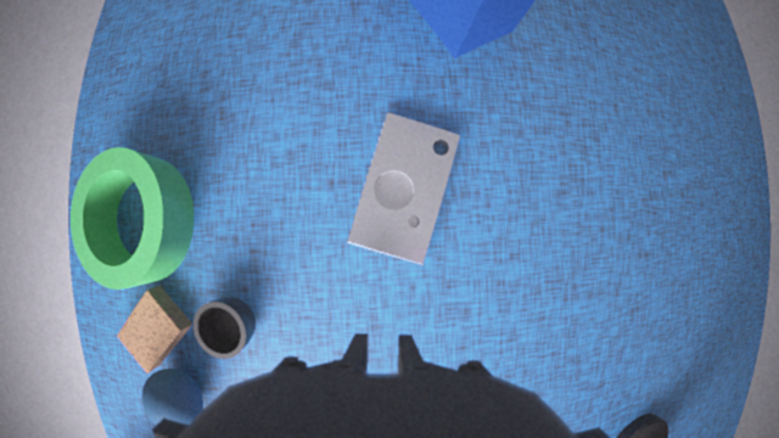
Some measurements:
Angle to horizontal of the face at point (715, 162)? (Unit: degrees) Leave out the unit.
0

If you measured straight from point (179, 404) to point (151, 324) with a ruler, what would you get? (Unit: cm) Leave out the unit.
7

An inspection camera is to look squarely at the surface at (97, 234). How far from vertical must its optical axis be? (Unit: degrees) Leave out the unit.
90

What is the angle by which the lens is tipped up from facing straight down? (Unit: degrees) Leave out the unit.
2

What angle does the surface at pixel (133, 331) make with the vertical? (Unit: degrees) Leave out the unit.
90

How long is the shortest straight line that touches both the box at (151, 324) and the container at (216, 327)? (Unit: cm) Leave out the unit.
2

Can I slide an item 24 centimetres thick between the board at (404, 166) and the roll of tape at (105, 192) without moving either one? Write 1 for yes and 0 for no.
0

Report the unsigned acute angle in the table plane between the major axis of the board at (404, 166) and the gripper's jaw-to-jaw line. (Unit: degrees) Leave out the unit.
75

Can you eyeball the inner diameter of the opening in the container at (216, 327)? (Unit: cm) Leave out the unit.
4

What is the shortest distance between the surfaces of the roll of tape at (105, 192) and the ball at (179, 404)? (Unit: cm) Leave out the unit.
8

